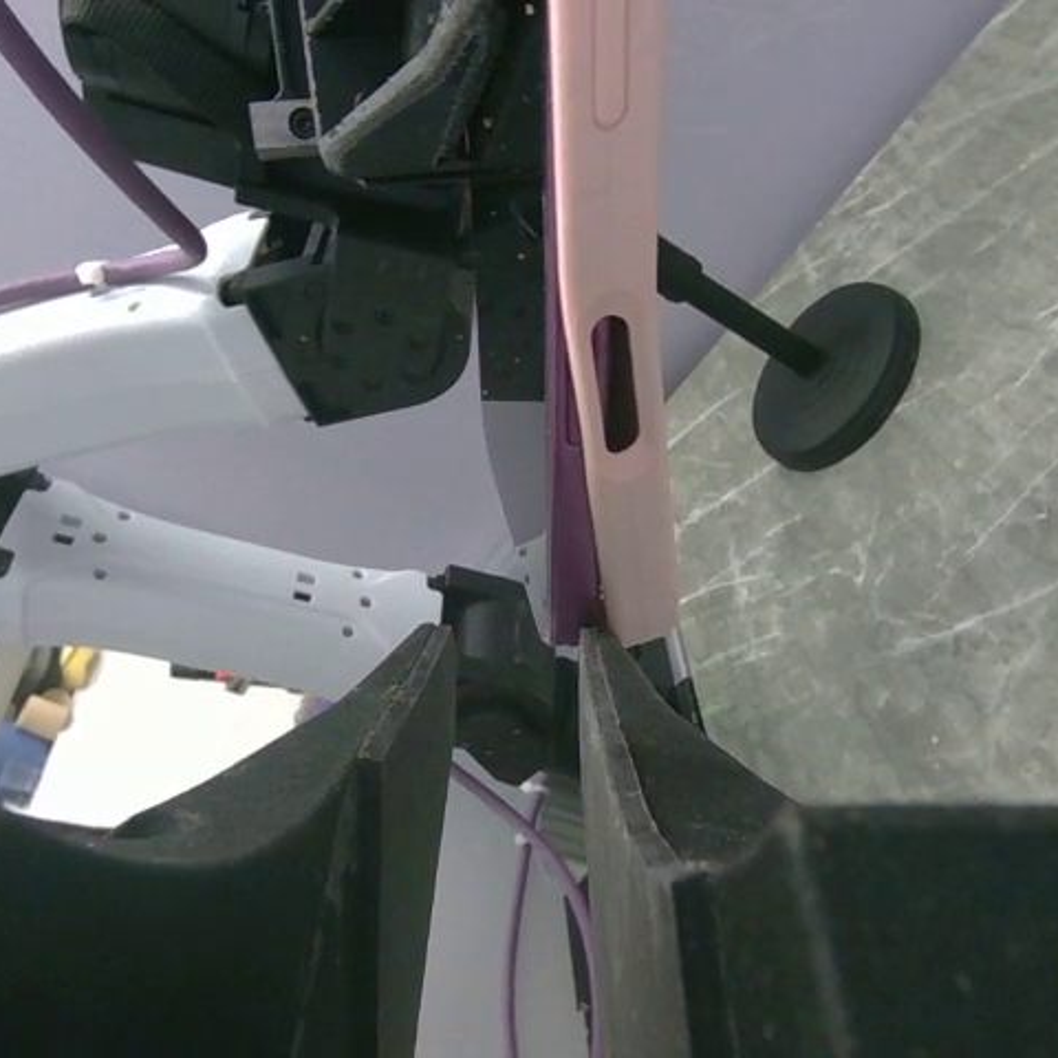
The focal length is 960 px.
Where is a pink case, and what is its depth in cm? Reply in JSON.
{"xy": [594, 133], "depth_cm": 10.0}
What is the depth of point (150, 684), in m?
2.968
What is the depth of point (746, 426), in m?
0.591
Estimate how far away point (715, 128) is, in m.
0.609
